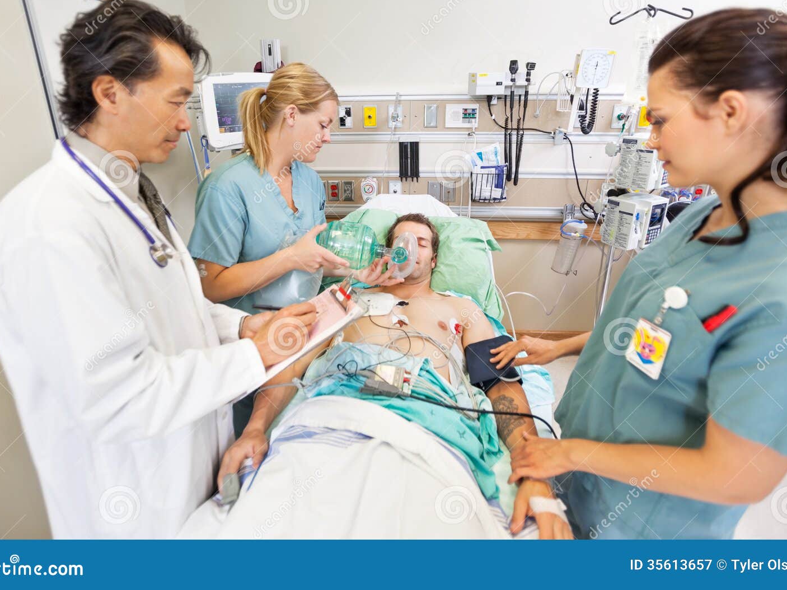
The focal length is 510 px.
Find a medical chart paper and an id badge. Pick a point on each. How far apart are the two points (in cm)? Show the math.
Medical chart paper: at (324, 324), depth: about 103.2 cm
Id badge: at (648, 348), depth: about 83.8 cm
Gap in the image plane: about 55.5 cm
Depth gap = 103.2 - 83.8 = 19.4 cm
Distance = sqrt(gap in the image plane^2 + depth gap^2) = sqrt(55.5^2 + 19.4^2) = 58.8 cm
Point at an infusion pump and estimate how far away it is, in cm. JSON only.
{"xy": [633, 220], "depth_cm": 169.2}
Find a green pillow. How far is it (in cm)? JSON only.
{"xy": [451, 255], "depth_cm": 189.8}
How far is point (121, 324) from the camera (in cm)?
80.0
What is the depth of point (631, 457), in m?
0.820
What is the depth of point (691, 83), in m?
0.761
